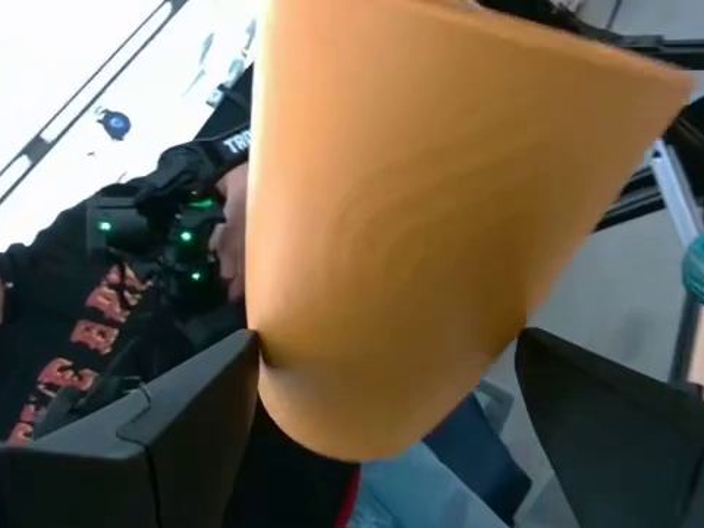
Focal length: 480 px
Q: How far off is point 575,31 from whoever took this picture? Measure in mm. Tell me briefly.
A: Point 575,31 sits about 477mm away.
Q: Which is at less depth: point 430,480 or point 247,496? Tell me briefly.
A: Point 247,496, it seems.
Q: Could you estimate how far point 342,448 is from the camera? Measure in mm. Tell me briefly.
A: I'd estimate 113mm.
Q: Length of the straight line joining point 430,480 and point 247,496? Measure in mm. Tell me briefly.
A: Close to 358mm.
